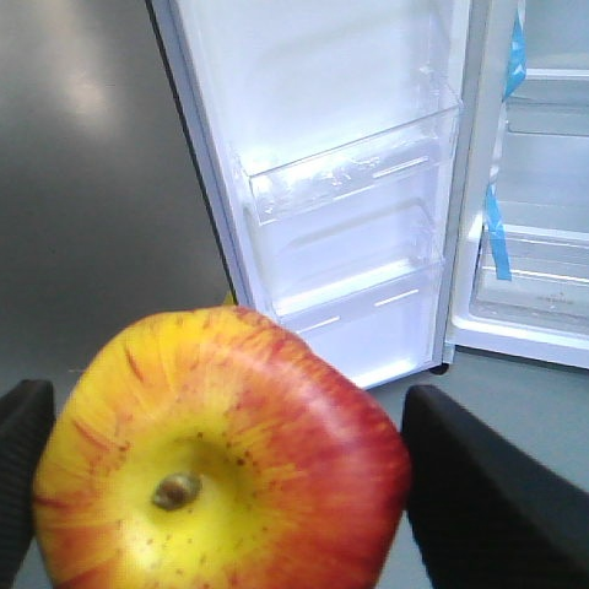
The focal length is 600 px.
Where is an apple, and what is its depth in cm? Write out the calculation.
Pixel: (215, 459)
Endpoints: (46, 447), (404, 447)
Apparent size = 404 - 46 = 358 px
True size ≈ 6.2 cm
Distance from the camera = focal length · true size / apparent size = 600 · 6.2 / 358 = 10.4 cm
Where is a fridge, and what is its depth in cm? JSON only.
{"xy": [411, 160], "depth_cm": 78.5}
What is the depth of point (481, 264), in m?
1.191
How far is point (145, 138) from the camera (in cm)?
218.6
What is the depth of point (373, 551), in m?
0.097
